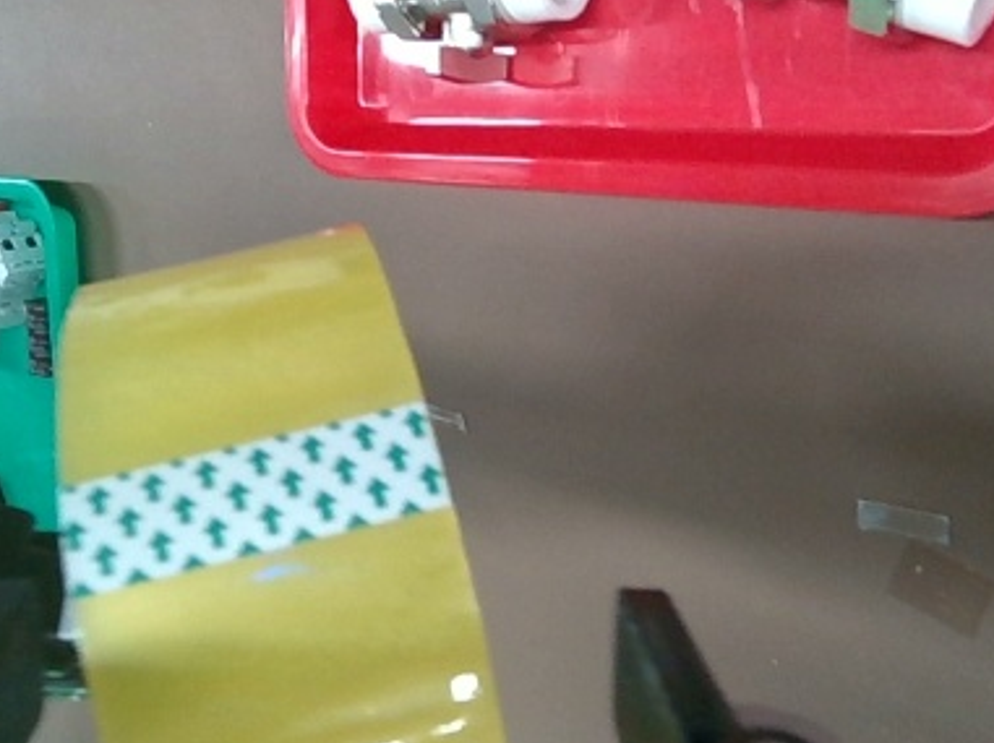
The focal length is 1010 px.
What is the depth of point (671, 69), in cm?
38.6
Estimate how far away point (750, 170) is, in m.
0.352
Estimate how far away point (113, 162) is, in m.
0.642
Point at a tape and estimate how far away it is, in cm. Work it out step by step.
Pixel: (270, 663)
Edge pixels: (77, 627), (462, 540)
Size in the image = √((462 - 77)² + (627 - 540)²) = 395 px
Actual size ≈ 5.8 cm
Distance = focal length · actual size / size in the image = 1010 · 5.8 / 395 = 14.8 cm
